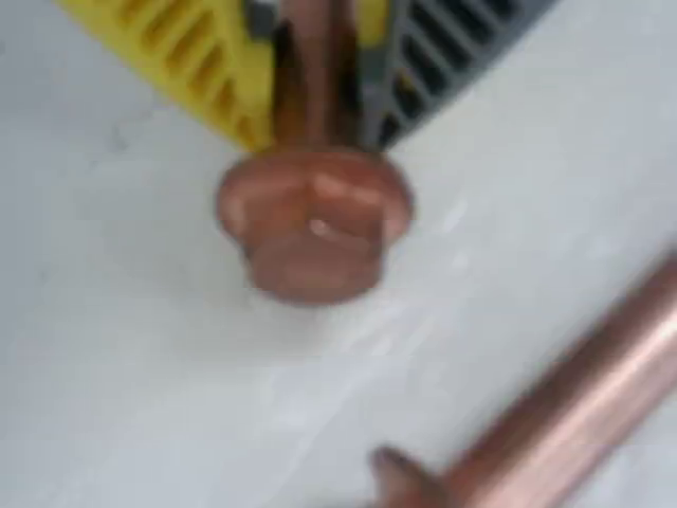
The estimated depth of the surface at column 258, row 316 from the camera is 157 millimetres.
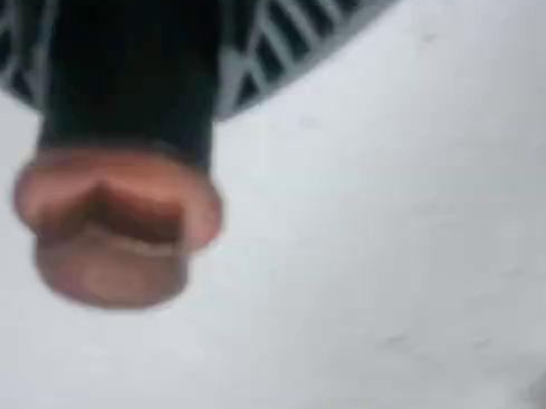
The estimated depth of the black sleeve at column 133, row 91 from the camera is 51 millimetres.
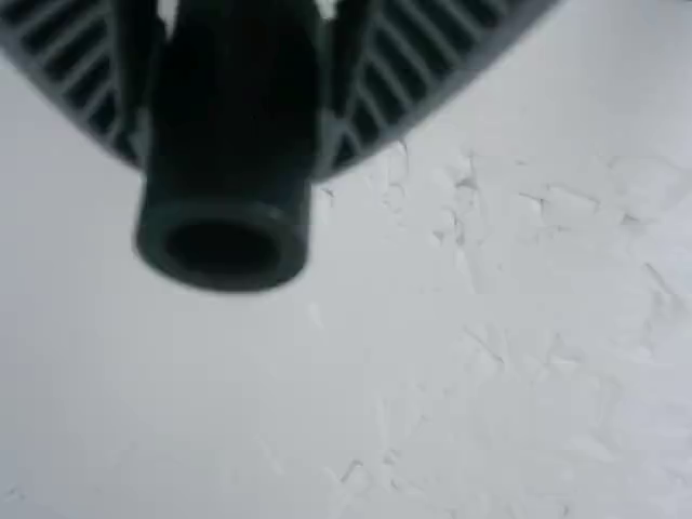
The estimated depth of the surface at column 2, row 228 from the camera is 229 millimetres.
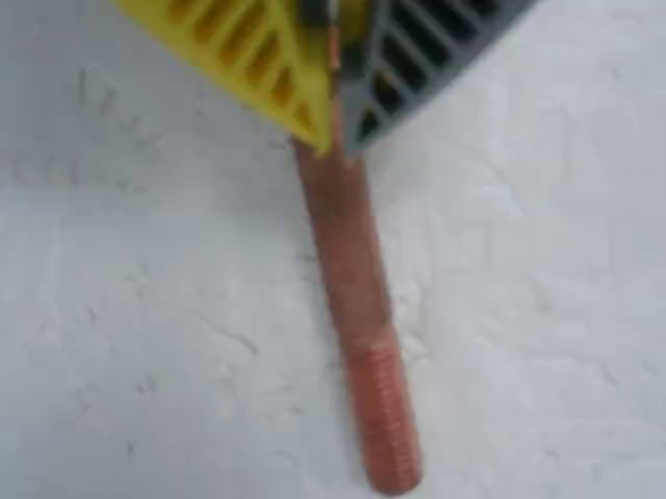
The estimated depth of the surface at column 29, row 318 from the camera is 145 millimetres.
